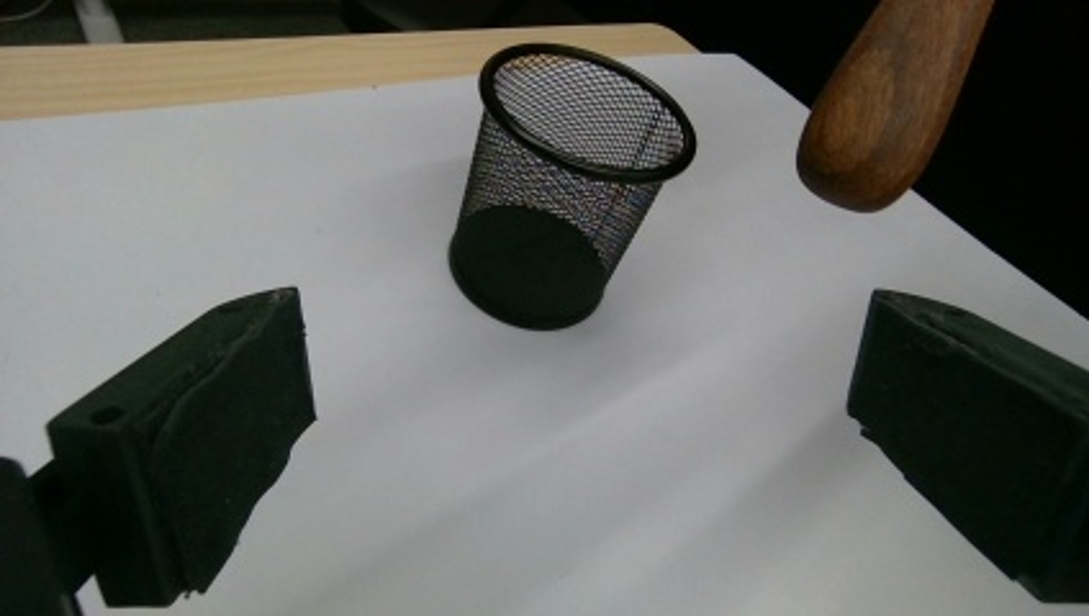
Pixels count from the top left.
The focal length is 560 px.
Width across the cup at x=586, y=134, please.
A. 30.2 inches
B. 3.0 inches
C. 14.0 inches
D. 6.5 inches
B

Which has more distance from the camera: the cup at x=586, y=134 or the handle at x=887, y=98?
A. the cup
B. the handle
A

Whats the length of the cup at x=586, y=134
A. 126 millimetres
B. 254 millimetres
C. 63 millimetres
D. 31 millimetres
A

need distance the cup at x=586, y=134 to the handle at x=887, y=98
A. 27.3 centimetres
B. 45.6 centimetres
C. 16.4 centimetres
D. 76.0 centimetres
C

